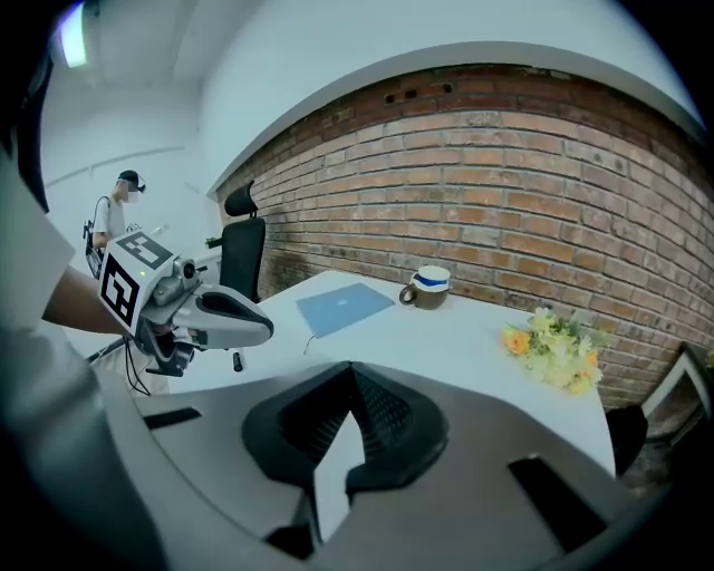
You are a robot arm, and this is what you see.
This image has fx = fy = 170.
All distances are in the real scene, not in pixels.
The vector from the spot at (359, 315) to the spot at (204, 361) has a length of 0.353 metres.
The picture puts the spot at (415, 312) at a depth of 0.385 metres.
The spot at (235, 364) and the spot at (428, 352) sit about 0.346 metres from each other.
